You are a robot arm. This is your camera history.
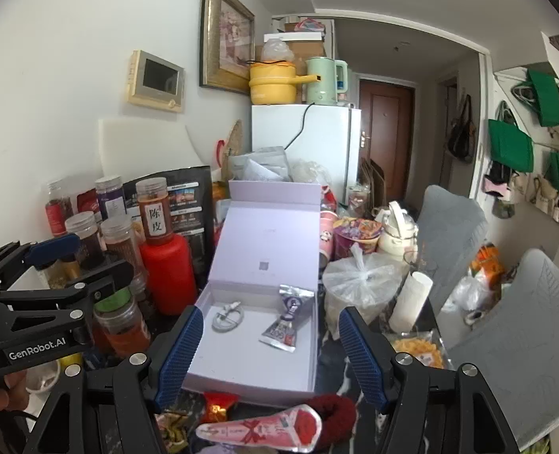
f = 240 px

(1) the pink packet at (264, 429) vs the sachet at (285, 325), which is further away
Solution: the sachet
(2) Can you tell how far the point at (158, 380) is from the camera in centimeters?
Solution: 6.4 centimetres
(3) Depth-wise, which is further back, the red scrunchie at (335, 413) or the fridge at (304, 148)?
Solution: the fridge
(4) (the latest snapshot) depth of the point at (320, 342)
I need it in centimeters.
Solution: 41.1 centimetres
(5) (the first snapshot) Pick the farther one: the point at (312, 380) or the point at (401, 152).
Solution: the point at (401, 152)
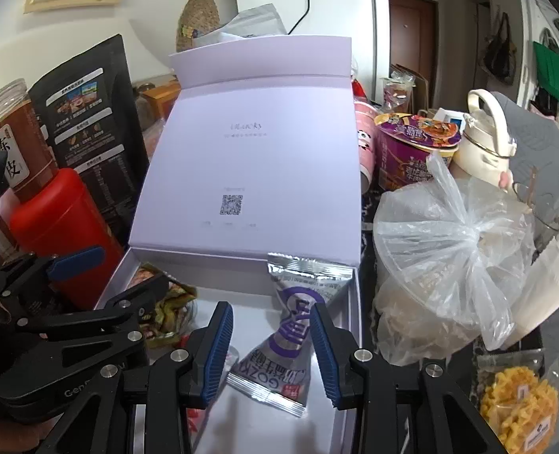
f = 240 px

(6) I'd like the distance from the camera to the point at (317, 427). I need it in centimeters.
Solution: 13.9 centimetres
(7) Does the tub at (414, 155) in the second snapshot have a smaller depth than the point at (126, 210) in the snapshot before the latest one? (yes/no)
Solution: yes
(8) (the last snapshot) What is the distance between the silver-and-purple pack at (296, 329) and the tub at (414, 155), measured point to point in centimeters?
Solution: 25.4 centimetres
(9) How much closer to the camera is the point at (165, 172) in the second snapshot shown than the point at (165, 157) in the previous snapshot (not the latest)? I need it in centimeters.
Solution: 41.8 centimetres
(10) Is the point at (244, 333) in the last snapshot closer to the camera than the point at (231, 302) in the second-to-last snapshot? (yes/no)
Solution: yes
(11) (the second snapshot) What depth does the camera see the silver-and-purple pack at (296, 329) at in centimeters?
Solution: 15.2 centimetres
